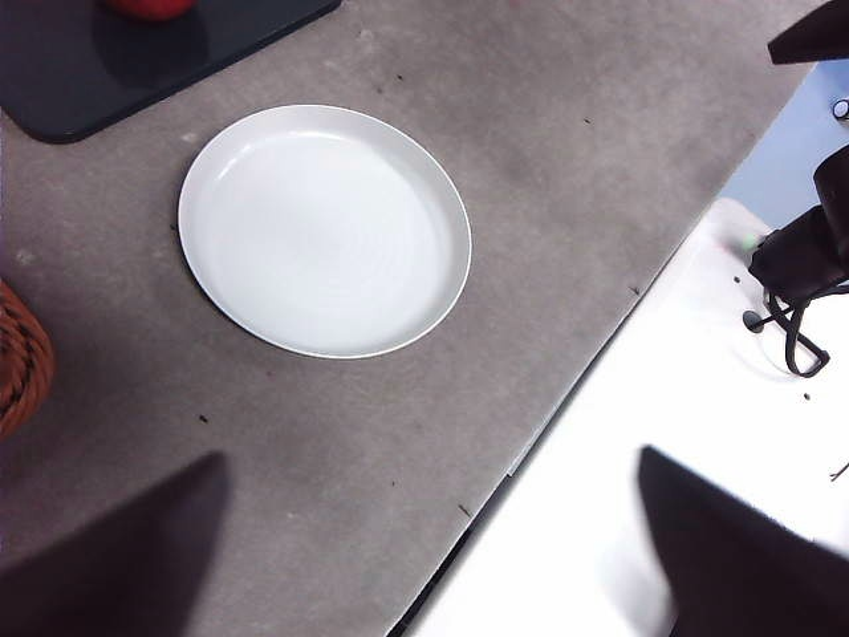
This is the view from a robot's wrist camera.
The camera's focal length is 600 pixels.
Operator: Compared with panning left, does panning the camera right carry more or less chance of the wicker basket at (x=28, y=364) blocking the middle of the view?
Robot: less
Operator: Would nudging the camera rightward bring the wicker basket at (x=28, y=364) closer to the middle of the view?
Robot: no
